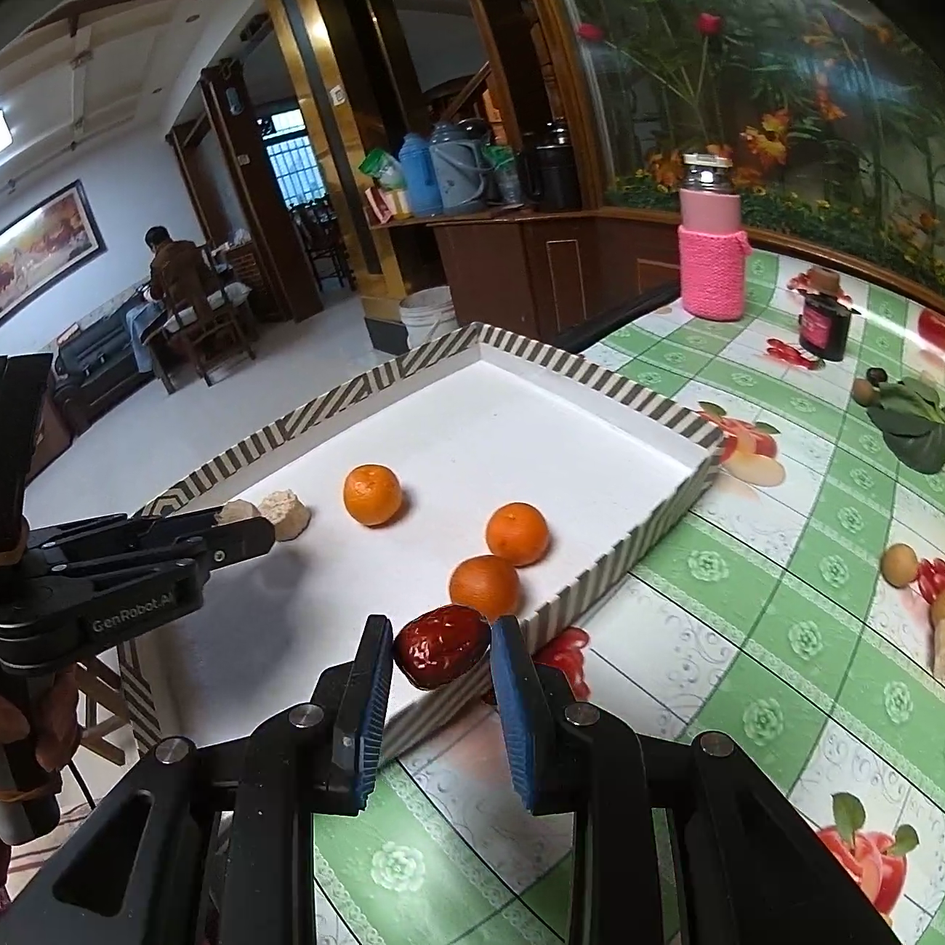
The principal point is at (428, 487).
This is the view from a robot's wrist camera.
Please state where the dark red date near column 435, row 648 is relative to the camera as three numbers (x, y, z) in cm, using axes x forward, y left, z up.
(11.5, -0.1, -3.4)

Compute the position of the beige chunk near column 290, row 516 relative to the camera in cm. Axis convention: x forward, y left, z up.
(25.5, 8.4, 0.1)

